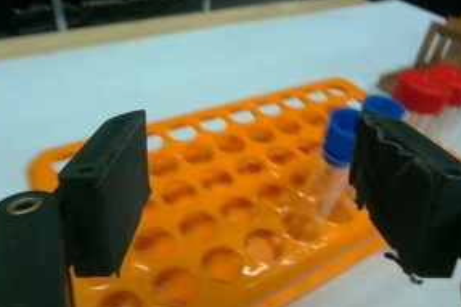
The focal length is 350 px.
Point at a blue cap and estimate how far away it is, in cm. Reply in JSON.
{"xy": [339, 137], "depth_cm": 12.3}
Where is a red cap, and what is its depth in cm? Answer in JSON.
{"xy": [420, 90], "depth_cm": 13.9}
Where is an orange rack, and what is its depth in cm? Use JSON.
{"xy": [217, 262], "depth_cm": 15.7}
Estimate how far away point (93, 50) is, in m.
0.395
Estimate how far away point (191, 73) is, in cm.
37.5
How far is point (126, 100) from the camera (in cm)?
32.5
